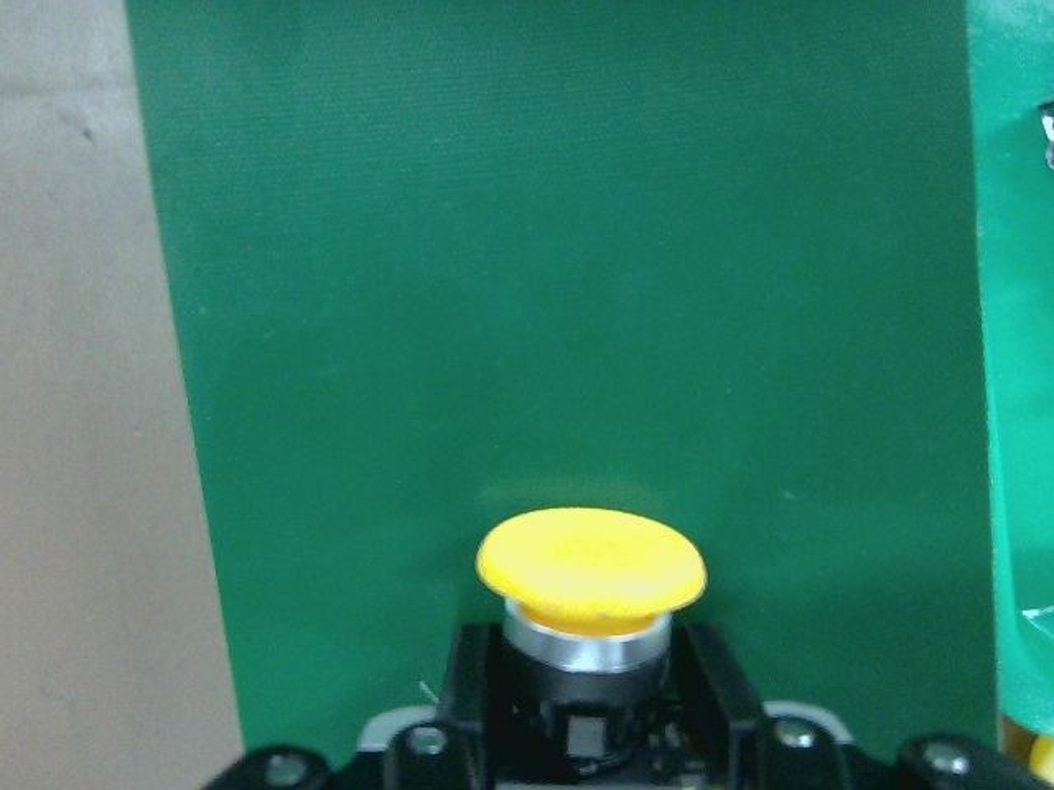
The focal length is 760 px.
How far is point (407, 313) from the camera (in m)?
0.14
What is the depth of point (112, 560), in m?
0.21
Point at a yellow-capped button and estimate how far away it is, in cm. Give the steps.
Pixel: (590, 571)
Endpoints: (476, 564), (704, 579)
Apparent size = √((704 - 476)² + (579 - 564)²) = 228 px
Physical size ≈ 4.0 cm
Depth = focal length × physical size / apparent size = 760 × 4.0 / 228 = 13.3 cm
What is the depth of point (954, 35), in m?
0.14
